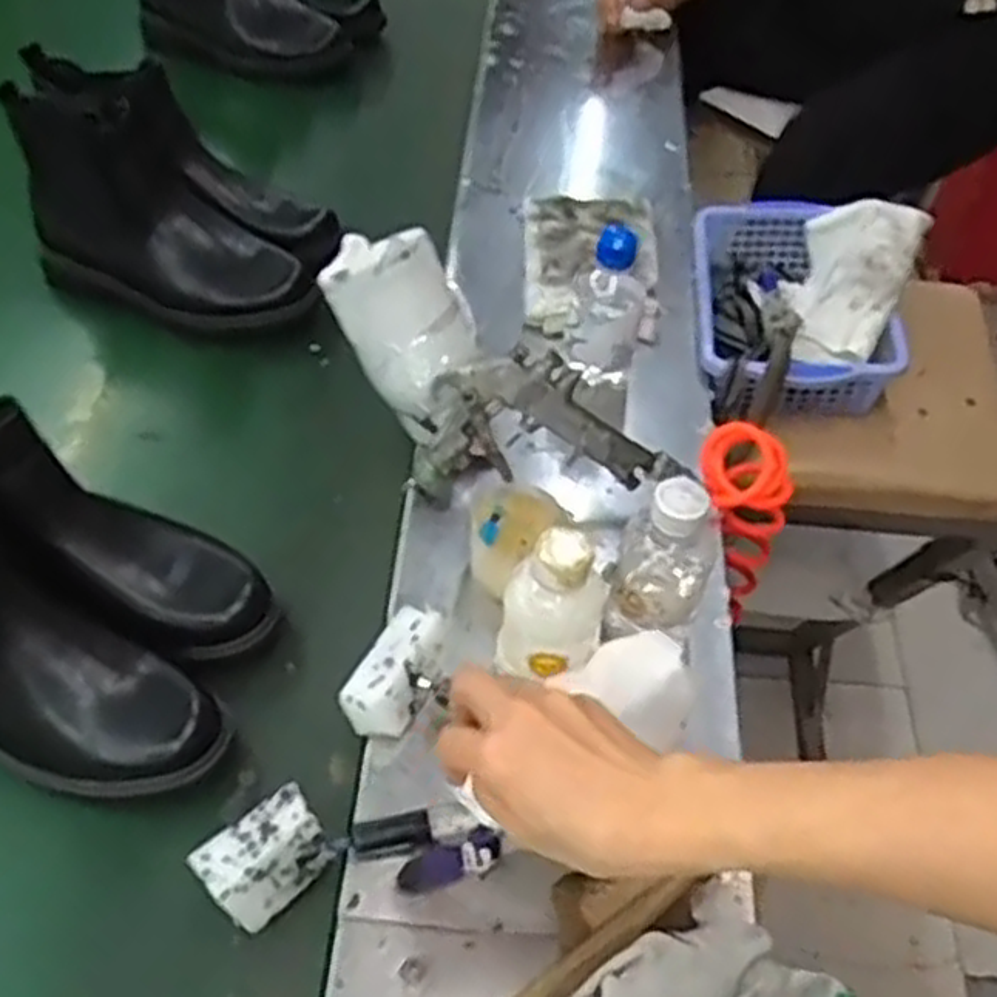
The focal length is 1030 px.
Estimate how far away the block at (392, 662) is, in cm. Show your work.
Opposite edges: (429, 609), (365, 737)
True span ≈ 8.7 cm
Span in the image = √((429 − 365)² + (737 − 609)²) = 143 px
Distance = focal length × true span ÷ span in the image = 1030 × 8.7 ÷ 143 = 62.7 cm
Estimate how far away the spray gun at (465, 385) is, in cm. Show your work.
Opposite edges: (346, 233), (629, 490)
True span ≈ 27.1 cm
Span in the image = √((629 − 346)² + (490 − 233)²) = 382 px
Distance = focal length × true span ÷ span in the image = 1030 × 27.1 ÷ 382 = 73.1 cm
